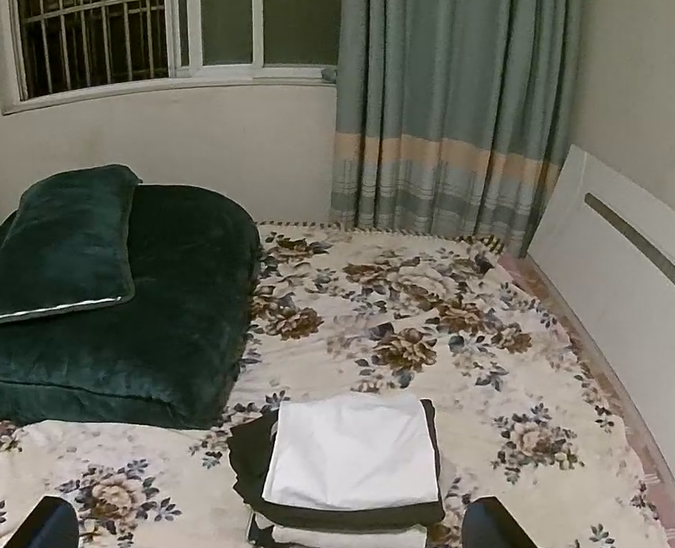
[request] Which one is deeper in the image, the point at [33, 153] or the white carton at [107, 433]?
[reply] Not in view
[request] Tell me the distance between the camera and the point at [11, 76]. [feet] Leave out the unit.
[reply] 5.1
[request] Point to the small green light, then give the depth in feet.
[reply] No small green light in view
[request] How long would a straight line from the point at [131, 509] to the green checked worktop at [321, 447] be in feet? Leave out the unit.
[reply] No green checked worktop in view
